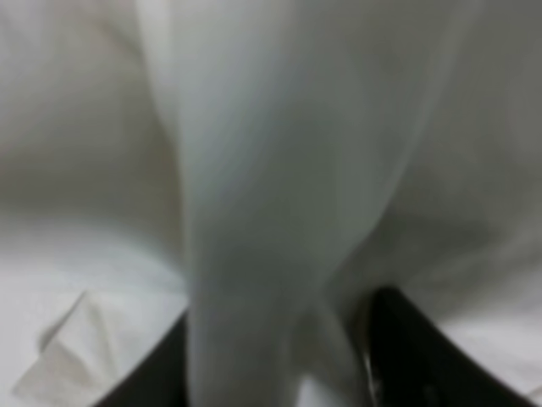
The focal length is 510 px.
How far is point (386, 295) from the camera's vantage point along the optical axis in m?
0.118

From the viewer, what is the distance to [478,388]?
0.083 meters

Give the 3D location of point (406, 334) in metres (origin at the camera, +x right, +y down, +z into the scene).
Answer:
(0.025, 0.025, 0.100)

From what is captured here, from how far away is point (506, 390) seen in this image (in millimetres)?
83

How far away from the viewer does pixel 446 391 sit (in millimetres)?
82

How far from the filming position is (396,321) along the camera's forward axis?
105 millimetres

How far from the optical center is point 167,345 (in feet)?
0.320

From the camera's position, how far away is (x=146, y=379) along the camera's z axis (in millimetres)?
87

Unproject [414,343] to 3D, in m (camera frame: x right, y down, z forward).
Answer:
(0.026, 0.026, 0.097)

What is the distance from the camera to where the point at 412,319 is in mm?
106

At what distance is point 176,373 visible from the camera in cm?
9.0
